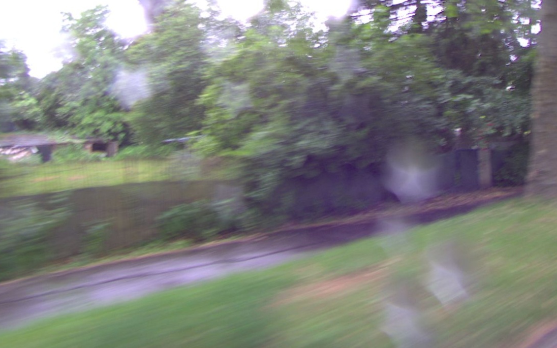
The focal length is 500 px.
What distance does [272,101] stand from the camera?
590 inches

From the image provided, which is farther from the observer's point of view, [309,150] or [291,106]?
[291,106]

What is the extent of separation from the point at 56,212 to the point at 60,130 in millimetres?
43716

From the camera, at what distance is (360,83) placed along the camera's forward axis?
506 inches

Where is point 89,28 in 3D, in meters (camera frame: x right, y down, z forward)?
(-21.46, -15.92, 57.23)

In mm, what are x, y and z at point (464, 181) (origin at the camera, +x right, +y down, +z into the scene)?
(6568, 253, 17623)

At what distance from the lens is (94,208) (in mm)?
10381

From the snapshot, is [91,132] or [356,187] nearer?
[356,187]

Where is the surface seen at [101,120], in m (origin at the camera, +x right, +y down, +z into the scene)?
(-16.37, -4.84, 47.56)

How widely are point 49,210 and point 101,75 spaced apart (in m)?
42.5

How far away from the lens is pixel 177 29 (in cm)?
2228

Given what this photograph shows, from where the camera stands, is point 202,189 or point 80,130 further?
point 80,130

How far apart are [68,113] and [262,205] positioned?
141ft

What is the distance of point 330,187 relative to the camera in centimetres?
1407

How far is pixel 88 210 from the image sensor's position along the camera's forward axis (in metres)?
10.3

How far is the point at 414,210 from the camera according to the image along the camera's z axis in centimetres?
1377

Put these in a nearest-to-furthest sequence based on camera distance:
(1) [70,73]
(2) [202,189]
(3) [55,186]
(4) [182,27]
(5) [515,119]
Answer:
(3) [55,186] < (2) [202,189] < (5) [515,119] < (4) [182,27] < (1) [70,73]

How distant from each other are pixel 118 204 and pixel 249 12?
14.6 metres

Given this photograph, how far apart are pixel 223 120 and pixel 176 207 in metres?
5.73

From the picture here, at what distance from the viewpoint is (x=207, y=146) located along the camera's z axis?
56.4 feet

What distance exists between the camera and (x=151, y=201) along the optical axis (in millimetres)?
11027

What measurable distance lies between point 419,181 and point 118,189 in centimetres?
960

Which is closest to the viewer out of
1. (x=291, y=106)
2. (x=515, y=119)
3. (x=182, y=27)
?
(x=291, y=106)
